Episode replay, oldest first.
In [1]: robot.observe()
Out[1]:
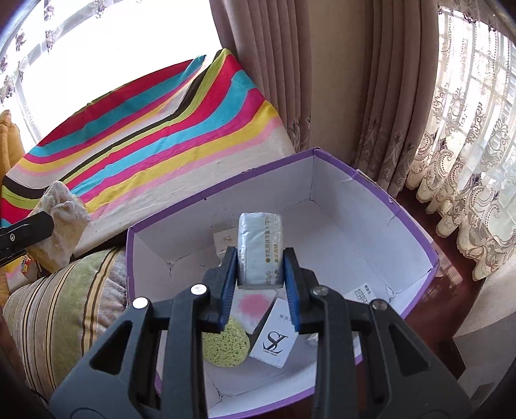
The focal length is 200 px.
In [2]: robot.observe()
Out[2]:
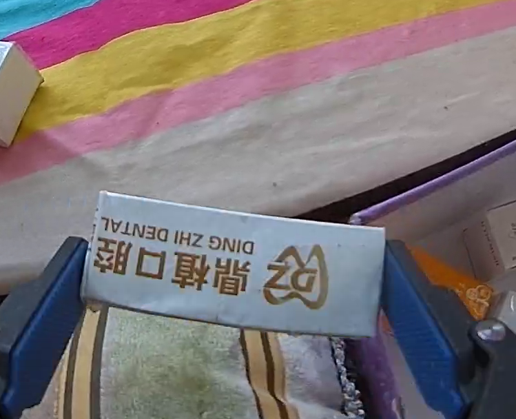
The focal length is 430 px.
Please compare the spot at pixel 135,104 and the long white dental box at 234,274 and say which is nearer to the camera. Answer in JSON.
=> {"result": "long white dental box at 234,274"}
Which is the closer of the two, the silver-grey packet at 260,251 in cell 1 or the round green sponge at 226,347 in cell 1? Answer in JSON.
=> {"result": "silver-grey packet"}
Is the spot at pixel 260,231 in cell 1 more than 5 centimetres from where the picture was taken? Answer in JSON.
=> {"result": true}
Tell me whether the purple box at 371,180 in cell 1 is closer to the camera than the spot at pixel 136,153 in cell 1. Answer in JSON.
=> {"result": true}
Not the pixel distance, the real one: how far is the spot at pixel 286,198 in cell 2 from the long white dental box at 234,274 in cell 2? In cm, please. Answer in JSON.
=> {"result_cm": 7.5}
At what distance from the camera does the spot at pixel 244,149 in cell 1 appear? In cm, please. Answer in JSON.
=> {"result_cm": 31.3}
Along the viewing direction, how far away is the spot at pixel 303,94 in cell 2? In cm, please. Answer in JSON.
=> {"result_cm": 19.1}
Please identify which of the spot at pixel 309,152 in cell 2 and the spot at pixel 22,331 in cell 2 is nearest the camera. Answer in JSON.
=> {"result": "spot at pixel 22,331 in cell 2"}
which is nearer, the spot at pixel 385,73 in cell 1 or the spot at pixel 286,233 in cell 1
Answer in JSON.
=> {"result": "spot at pixel 286,233 in cell 1"}
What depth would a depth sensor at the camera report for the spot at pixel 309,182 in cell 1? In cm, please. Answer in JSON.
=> {"result_cm": 32.9}
